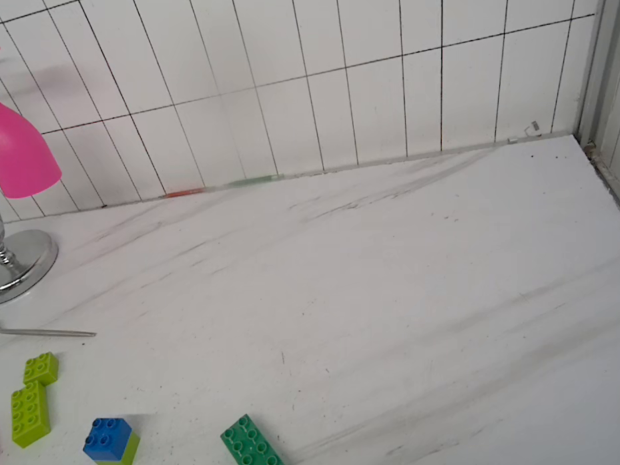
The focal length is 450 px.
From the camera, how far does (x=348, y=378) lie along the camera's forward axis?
17.55 inches

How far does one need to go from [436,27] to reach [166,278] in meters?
0.48

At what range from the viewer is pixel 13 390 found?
1.683 ft

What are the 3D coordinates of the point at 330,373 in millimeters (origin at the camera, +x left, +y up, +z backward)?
(-19, -136, -454)

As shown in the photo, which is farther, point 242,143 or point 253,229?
point 242,143

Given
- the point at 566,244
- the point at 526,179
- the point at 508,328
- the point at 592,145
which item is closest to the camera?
the point at 508,328

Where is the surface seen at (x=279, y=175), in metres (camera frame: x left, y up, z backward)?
(0.055, 0.086, -0.764)

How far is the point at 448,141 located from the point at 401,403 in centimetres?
42.4

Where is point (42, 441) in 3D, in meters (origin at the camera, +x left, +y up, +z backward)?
(0.292, -0.212, -0.453)

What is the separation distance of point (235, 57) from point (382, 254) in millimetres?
333

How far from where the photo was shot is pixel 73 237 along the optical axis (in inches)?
28.96

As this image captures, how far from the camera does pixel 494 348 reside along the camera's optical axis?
0.44m

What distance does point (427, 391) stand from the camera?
42.1 cm

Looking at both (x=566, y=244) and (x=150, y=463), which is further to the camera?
(x=566, y=244)

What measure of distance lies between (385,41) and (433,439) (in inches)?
18.59

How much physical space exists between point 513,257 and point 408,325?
14.8 cm

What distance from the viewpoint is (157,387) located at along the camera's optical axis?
480 millimetres

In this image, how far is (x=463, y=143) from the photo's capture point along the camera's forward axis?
28.15 inches

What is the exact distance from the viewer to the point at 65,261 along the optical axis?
692 millimetres

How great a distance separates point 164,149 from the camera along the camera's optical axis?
745mm

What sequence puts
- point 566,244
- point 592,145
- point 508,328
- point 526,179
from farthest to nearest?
point 592,145
point 526,179
point 566,244
point 508,328
